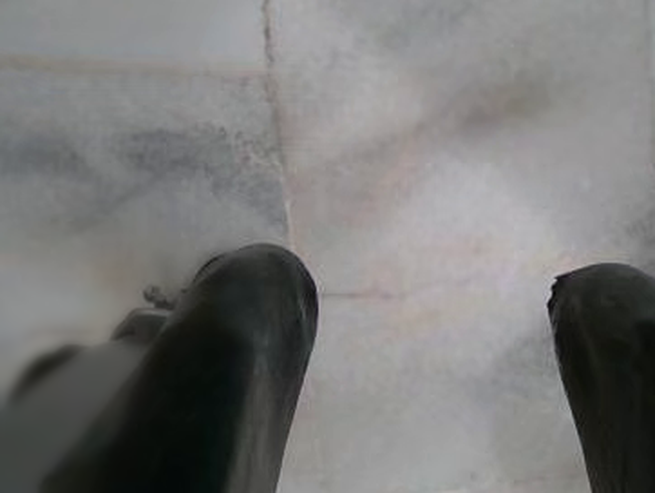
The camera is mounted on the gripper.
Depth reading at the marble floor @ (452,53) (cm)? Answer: Roughly 62.7 centimetres
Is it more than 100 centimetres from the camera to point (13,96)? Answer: No
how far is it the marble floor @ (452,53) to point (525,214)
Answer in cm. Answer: Roughly 15.5 centimetres
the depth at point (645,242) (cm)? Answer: Roughly 64.0 centimetres
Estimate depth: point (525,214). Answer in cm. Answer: Roughly 63.9 centimetres
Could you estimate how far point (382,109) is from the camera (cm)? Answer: Roughly 63.4 centimetres
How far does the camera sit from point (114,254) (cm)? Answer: Roughly 65.5 centimetres
